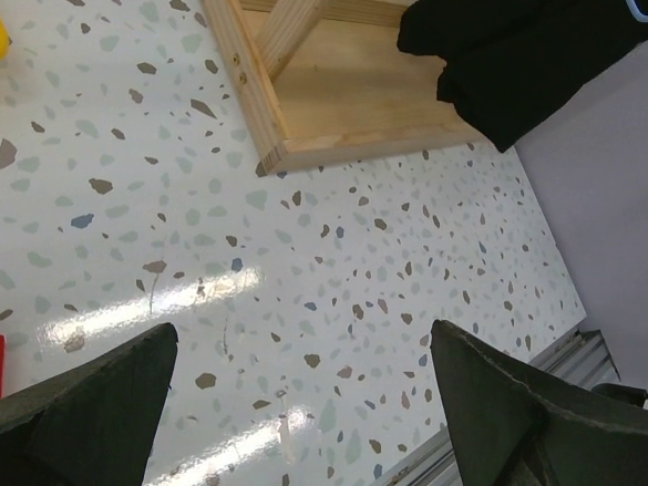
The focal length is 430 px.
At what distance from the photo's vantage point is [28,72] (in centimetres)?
39.3

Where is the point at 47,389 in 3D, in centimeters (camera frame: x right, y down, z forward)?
(-5.8, 3.0, 8.8)

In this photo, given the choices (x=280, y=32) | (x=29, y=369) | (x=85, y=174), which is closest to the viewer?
(x=29, y=369)

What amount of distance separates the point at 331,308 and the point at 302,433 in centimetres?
13.7

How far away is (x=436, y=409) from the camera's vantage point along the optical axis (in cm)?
52.9

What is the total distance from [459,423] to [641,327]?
2.706 ft

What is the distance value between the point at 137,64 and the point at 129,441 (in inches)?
17.54

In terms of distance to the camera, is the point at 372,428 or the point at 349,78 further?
the point at 349,78

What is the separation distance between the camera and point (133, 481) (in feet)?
0.363

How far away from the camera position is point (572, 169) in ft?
2.574

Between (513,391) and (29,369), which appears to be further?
(29,369)

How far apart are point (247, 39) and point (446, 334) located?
1.472ft

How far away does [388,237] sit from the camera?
57.7cm

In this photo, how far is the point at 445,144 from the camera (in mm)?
704

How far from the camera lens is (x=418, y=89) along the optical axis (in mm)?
718

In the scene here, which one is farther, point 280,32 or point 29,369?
point 280,32

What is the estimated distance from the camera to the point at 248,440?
394 mm

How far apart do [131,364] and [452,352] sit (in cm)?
8.8

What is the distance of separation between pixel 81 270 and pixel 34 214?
0.059 metres

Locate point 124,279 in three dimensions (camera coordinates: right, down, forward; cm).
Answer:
(-17.7, 3.2, 38.2)

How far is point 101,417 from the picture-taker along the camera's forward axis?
0.095 metres

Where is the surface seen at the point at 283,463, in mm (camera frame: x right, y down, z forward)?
(-39, 210, 405)

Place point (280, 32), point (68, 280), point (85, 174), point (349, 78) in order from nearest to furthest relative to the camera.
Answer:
point (68, 280)
point (85, 174)
point (280, 32)
point (349, 78)
